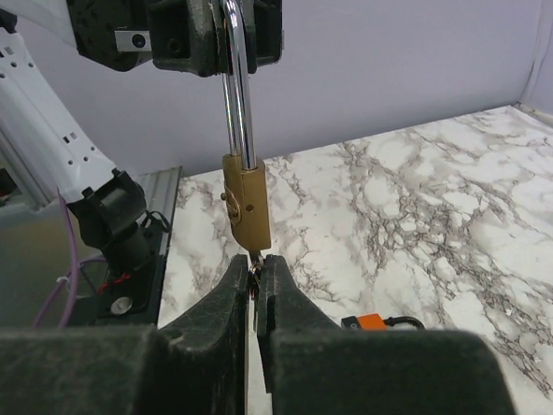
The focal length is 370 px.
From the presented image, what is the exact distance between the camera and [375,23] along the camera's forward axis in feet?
2.212

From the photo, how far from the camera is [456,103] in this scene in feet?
2.556

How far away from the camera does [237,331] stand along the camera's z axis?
0.246 ft

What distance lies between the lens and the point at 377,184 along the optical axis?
0.618m

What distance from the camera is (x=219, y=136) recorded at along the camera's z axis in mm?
764

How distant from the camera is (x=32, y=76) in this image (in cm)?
41.2

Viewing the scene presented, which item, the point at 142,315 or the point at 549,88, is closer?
the point at 142,315

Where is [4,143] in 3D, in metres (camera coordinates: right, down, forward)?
(-0.504, -0.118, 0.675)

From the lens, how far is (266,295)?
3.87 inches

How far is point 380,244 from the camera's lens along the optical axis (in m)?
0.503

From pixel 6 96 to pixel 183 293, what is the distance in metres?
0.305

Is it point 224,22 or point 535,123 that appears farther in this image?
point 535,123

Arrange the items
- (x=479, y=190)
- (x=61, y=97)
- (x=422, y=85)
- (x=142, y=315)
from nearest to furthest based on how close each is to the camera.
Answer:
(x=142, y=315)
(x=479, y=190)
(x=61, y=97)
(x=422, y=85)

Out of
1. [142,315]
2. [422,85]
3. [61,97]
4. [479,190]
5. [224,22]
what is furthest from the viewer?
[422,85]

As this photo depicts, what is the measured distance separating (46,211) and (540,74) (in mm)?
1031

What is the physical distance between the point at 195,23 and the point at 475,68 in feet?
2.620

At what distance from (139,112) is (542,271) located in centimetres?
69.7

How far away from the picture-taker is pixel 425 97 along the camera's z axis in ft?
2.509

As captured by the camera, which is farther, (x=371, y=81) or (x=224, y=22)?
(x=371, y=81)

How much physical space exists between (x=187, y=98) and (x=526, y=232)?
602 millimetres

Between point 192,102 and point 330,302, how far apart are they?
479mm

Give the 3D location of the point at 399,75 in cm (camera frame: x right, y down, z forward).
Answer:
(24.4, -26.2, 73.2)

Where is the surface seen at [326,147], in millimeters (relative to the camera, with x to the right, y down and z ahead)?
(102, -123, 758)
